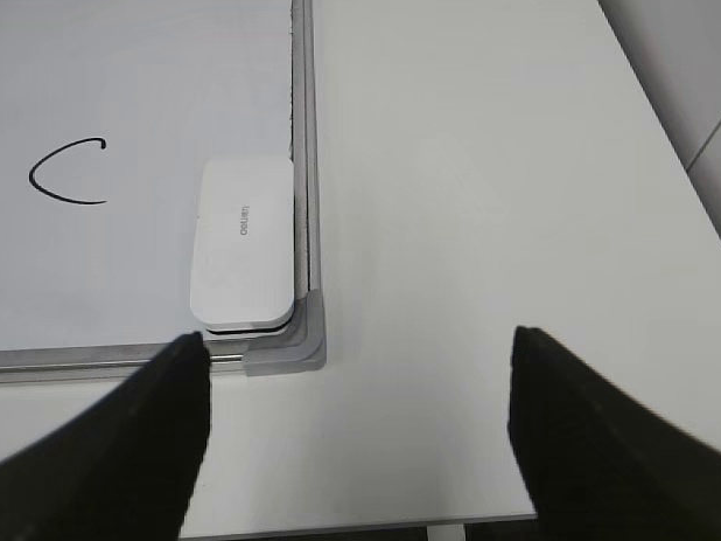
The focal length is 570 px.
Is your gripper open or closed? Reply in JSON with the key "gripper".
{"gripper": "open"}
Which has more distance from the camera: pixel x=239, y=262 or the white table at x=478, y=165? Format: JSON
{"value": "white table at x=478, y=165"}
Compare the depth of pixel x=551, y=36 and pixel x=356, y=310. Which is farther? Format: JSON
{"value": "pixel x=551, y=36"}
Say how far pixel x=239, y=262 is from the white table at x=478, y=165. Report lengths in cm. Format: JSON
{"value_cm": 20.5}
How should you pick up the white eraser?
Grip it firmly by its two long sides and lift it straight up.
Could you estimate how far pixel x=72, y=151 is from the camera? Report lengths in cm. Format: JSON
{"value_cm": 42.9}
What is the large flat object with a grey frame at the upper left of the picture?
A whiteboard
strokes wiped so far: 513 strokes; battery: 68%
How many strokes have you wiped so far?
I have wiped 513 strokes so far.
